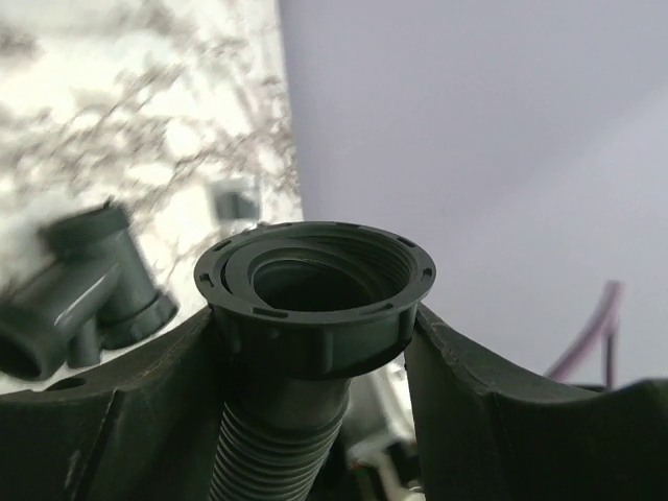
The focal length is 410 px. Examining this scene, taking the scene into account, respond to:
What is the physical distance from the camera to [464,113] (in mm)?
804

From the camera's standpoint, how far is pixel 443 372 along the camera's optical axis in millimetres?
91

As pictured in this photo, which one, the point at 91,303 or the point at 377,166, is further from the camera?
the point at 377,166

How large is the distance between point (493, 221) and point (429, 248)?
136 mm

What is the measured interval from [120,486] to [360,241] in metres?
0.10

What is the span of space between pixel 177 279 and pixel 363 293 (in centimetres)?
36.1

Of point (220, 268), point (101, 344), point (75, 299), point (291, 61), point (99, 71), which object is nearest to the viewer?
point (220, 268)

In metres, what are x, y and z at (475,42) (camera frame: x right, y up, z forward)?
(0.268, 0.412, 0.782)

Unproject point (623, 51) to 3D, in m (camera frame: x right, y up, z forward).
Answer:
(0.512, 0.364, 0.722)

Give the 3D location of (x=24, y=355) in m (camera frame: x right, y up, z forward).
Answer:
(-0.194, -0.062, 0.251)

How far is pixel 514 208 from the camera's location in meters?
0.80

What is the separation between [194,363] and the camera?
0.10 metres

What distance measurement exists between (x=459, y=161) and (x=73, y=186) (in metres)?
0.68

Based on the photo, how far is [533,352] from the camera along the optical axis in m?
0.83

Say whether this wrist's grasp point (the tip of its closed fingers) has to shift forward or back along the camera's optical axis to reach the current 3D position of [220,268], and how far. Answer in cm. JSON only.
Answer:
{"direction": "back", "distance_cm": 2.7}

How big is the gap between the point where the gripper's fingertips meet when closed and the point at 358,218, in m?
0.74

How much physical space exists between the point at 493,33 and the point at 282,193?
0.51 meters

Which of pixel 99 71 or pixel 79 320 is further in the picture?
pixel 99 71

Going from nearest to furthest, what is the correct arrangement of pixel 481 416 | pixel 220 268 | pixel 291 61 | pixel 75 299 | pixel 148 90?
pixel 481 416 → pixel 220 268 → pixel 75 299 → pixel 148 90 → pixel 291 61

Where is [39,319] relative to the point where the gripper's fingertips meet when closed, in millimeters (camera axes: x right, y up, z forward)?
(-171, -20, 91)

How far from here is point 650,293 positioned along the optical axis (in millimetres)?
761

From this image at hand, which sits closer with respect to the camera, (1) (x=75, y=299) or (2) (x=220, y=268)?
(2) (x=220, y=268)

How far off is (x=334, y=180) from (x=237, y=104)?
313 mm

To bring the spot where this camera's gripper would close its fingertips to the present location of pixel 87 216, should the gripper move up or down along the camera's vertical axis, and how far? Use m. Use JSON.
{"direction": "up", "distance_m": 0.046}

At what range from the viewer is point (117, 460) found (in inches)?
2.67

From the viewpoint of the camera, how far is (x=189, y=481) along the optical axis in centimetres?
10.0

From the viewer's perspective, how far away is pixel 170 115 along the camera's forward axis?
1.514 ft
